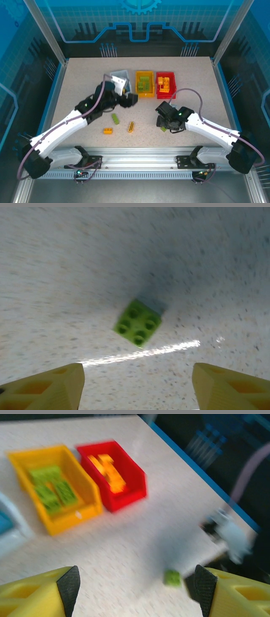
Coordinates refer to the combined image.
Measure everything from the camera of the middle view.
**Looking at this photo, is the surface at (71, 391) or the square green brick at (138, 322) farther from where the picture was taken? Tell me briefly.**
I think the square green brick at (138, 322).

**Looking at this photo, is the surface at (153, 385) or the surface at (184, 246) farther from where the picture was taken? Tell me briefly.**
I think the surface at (153, 385).

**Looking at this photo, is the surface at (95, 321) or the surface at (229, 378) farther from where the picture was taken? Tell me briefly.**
I think the surface at (95, 321).

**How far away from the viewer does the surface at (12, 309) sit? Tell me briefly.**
Somewhere near 17.3 centimeters.

